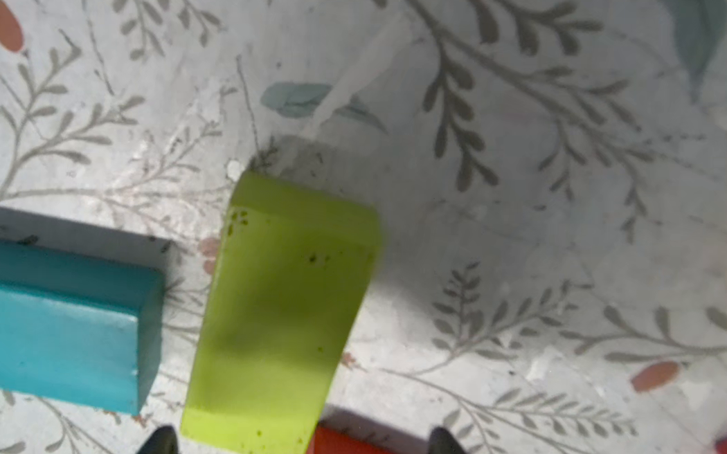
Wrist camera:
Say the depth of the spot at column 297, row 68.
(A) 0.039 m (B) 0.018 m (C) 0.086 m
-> C
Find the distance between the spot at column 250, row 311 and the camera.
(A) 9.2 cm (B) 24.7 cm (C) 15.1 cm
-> A
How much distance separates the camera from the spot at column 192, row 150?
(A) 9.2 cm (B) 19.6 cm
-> A
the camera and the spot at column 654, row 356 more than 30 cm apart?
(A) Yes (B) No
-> B
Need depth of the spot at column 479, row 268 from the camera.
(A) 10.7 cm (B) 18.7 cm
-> A
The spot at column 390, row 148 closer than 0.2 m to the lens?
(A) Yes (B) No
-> A
